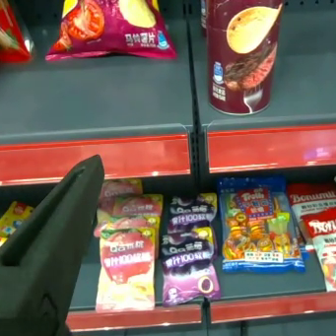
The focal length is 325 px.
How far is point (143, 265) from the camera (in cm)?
63.6
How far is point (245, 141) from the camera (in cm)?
31.2
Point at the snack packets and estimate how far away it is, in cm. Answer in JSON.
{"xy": [255, 228], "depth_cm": 68.0}
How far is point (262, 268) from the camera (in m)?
0.635
